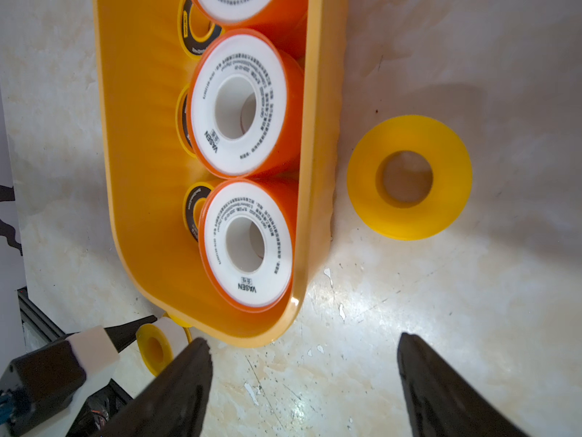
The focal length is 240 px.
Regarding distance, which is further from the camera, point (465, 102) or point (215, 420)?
point (215, 420)

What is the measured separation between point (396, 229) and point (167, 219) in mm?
185

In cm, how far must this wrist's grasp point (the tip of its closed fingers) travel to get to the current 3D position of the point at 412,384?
4.0

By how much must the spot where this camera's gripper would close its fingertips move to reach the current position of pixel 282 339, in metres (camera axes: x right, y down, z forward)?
(-0.013, 0.048, 0.116)

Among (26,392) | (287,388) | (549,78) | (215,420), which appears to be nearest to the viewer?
(549,78)

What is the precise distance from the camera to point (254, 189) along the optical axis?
0.446 ft

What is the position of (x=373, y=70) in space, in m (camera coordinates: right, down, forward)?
(0.050, -0.083, 0.142)

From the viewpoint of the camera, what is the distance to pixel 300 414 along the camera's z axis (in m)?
0.214

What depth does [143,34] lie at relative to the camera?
0.188 metres

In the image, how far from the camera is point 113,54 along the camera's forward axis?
0.179 meters

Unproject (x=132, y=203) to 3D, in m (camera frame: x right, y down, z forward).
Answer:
(-0.123, -0.011, 0.199)

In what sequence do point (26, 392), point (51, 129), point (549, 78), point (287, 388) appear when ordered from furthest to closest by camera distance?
1. point (51, 129)
2. point (287, 388)
3. point (26, 392)
4. point (549, 78)

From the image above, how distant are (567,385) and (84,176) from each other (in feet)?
1.651

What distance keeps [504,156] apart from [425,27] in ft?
0.250

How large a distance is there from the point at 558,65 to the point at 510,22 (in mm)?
28

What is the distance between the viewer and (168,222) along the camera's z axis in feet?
0.714

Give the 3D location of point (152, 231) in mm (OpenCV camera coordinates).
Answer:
(-112, 10, 208)

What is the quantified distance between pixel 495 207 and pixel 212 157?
0.159 metres

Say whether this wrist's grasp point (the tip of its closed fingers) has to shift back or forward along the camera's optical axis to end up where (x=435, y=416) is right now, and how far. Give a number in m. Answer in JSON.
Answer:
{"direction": "back", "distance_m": 0.021}

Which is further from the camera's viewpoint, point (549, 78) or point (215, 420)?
point (215, 420)

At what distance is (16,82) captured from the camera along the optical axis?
1.427 feet

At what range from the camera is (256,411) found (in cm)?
24.2

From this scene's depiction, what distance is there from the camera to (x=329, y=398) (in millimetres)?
196

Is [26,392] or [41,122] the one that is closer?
[26,392]

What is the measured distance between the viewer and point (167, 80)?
0.205 meters

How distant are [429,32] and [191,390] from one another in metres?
0.187

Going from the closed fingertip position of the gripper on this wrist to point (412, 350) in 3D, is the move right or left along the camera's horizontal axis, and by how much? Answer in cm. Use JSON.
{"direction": "right", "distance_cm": 3.8}
